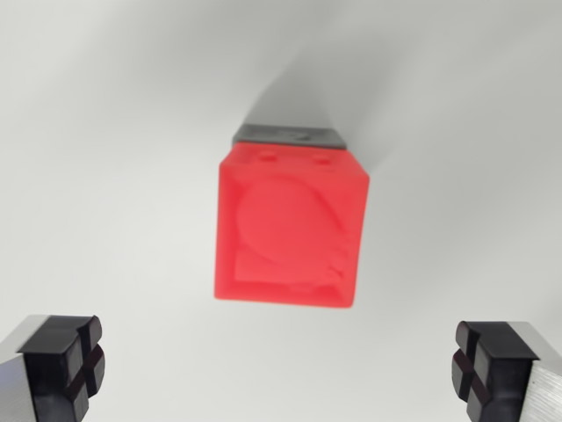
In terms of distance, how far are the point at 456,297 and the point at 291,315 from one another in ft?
0.352

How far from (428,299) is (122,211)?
202 mm

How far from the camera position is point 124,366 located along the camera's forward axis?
1.007 feet

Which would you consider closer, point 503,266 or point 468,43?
point 468,43

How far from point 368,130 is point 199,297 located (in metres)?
0.150

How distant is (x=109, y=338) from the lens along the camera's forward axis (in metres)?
0.301

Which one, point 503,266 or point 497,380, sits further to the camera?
point 503,266

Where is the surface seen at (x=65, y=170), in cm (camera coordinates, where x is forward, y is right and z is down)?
(26.6, -13.2, -2.5)

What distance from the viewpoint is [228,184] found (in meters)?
0.159

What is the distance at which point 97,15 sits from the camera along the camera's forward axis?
0.241 metres

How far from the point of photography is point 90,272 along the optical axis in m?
0.286

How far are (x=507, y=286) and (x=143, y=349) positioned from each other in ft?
0.798

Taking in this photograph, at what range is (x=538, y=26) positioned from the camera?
0.242 m

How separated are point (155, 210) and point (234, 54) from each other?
0.341 feet

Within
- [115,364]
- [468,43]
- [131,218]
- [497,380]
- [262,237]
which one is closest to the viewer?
[497,380]

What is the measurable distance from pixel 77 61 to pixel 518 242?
28.1cm

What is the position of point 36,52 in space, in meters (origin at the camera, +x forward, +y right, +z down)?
(0.247, -0.139, -0.088)

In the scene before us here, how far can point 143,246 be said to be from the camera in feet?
0.921

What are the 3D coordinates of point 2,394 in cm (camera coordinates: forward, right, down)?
(8.4, -5.4, 3.4)

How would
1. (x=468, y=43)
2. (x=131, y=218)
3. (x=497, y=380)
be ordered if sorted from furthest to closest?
1. (x=131, y=218)
2. (x=468, y=43)
3. (x=497, y=380)

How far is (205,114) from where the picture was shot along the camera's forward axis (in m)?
0.256

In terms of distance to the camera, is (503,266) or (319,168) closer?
(319,168)

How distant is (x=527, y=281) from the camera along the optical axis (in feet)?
0.941
